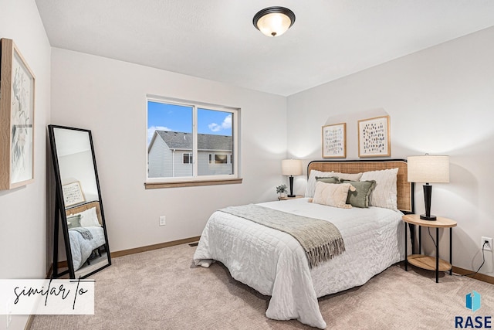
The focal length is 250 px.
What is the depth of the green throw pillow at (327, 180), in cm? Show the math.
Edges: (315, 179), (339, 180)
Physical size ≈ 32.4 cm
Apparent size = √((339 - 315)² + (180 - 179)²) = 24 px
Depth = focal length · physical size / apparent size = 250 · 32.4 / 24 = 337.5 cm
